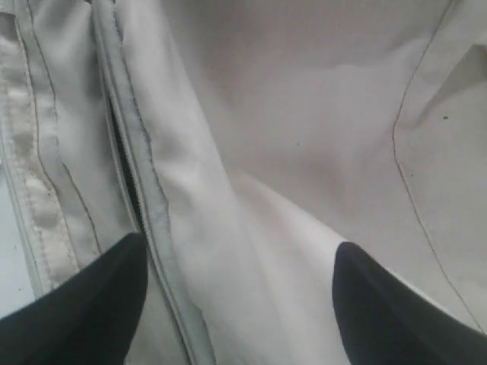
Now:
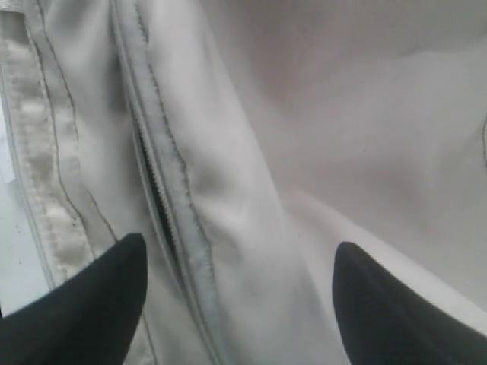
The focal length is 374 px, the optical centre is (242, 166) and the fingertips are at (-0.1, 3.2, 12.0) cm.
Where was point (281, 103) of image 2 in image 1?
[229, 102]
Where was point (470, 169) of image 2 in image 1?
[384, 164]
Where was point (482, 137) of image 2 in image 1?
[392, 137]
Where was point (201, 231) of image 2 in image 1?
[161, 190]
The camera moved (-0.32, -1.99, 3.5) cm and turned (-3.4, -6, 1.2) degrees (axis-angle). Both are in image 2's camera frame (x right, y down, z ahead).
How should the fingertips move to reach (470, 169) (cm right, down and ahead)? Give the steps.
Same point in image 1: (384, 164)
Lens distortion: small
Corrected for the turn = (384, 164) rotated by (3.4, 6, -1.2) degrees = (431, 138)
Shift in x = 431 − 470 = -39 px
Pixels from centre = 431 − 242 = 189 px
Depth = (focal length × move right − pixels from centre × move ahead) ÷ shift = (374 × (-0.32) − 189 × 3.5) ÷ (-39) = (-119.68 − 661.5) ÷ (-39) = -781.18 ÷ (-39) = 20.0 cm
Right of the camera ≈ 12.0 cm
Down from the camera ≈ 0.1 cm
From the fingertips = (right, down, depth) − fingertips = (12.0, 0.1, 20.0) − (-0.1, 3.2, 12.0) = (12.1, -3.1, 8.0) cm
Between the fingers? no
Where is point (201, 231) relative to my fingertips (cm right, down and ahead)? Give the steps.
Same point in image 1: (161, 190)
Lens distortion: small
Corrected for the turn = (161, 190) rotated by (3.4, 6, -1.2) degrees = (202, 169)
Shift in y = 169 − 231 = -62 px
Pixels from centre = 169 − 166 = 3 px
Depth = (focal length × move down − pixels from centre × move ahead) ÷ shift = (374 × (-1.99) − 3 × 3.5) ÷ (-62) = (-744.26 − 10.5) ÷ (-62) = -754.76 ÷ (-62) = 12.2 cm
Right of the camera = (x − centre x) × depth ÷ focal length = (201 − 242) × 12.2 ÷ 374 = -1.3 cm
Down from the camera = (y − centre y) × depth ÷ focal length = (231 − 166) × 12.2 ÷ 374 = 2.1 cm
From the fingertips = (right, down, depth) − fingertips = (-1.3, 2.1, 12.2) − (-0.1, 3.2, 12.0) = (-1.2, -1.1, 0.2) cm
Between the fingers? maybe
